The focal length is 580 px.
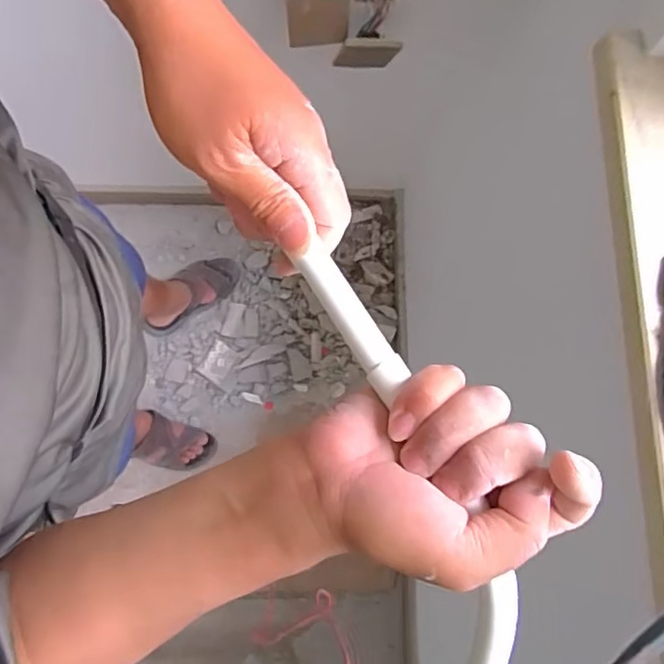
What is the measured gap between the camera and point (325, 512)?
24.9cm

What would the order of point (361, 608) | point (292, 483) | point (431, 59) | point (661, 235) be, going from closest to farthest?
1. point (292, 483)
2. point (661, 235)
3. point (431, 59)
4. point (361, 608)

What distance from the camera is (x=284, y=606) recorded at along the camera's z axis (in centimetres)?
125.3

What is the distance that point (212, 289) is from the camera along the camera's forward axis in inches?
52.82

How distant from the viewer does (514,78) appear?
2.704 ft

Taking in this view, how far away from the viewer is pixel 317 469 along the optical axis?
0.257 metres

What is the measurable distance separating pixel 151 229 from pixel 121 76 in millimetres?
360

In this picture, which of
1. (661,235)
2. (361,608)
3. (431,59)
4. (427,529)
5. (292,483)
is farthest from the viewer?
(361,608)

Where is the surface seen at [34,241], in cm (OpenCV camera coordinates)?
(-19.0, -5.7, 35.2)

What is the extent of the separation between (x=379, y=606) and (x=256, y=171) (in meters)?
1.212

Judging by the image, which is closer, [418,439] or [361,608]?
[418,439]

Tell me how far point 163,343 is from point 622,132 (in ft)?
3.449

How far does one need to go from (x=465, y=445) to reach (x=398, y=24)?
0.777 meters

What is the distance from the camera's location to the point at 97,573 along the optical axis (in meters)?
0.289

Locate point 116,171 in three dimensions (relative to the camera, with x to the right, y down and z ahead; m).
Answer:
(-0.491, -0.358, 1.274)

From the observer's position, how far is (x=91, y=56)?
1111mm

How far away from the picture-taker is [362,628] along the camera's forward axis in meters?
1.218

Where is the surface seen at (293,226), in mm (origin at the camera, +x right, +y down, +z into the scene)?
(-20, -49, 273)

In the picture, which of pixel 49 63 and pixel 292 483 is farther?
pixel 49 63

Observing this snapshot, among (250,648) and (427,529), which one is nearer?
(427,529)

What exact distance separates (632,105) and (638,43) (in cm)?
5.5

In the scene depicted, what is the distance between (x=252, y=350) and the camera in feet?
4.379

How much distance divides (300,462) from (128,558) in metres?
0.109
